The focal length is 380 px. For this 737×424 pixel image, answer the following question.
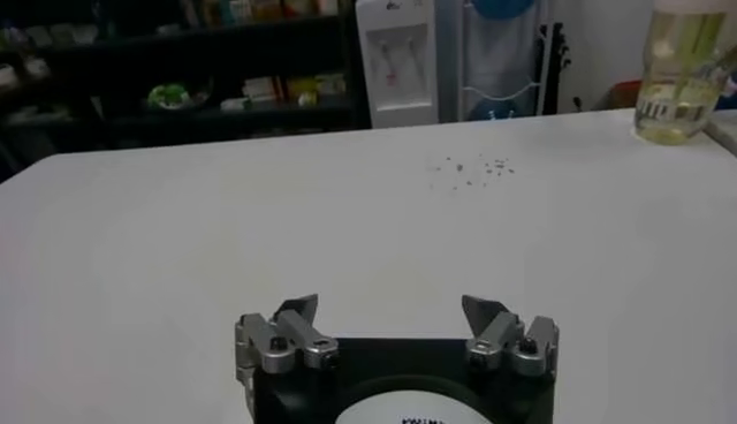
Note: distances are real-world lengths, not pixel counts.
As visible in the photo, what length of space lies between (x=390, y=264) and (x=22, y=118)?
2791 millimetres

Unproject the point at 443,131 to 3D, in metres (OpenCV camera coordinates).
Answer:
(0.120, -0.137, 0.634)

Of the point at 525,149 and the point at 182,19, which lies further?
the point at 182,19

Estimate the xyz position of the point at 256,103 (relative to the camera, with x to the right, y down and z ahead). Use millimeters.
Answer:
(-597, -565, 1925)

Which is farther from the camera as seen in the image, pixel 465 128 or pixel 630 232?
pixel 465 128

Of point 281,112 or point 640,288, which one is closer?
point 640,288

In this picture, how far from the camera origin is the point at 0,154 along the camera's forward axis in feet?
7.183

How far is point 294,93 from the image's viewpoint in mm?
1922

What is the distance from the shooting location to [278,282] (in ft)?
1.324

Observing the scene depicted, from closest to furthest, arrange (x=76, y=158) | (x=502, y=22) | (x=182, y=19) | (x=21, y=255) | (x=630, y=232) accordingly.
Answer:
(x=630, y=232) → (x=21, y=255) → (x=76, y=158) → (x=502, y=22) → (x=182, y=19)

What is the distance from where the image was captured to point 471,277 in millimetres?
372

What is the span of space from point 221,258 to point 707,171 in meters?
0.596

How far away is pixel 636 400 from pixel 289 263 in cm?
33.1

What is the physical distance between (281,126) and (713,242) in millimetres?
1971

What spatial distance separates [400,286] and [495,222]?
14.2 centimetres

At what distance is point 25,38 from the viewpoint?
1669mm

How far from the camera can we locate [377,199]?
1.649 ft

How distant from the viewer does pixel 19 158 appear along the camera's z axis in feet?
7.844

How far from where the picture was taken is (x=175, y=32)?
1.763m

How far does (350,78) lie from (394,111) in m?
0.317

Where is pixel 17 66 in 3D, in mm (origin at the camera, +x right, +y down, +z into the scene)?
(-1607, -666, 1699)

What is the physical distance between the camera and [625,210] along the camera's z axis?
0.418 meters

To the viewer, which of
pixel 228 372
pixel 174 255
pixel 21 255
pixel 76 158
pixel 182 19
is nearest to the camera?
pixel 228 372
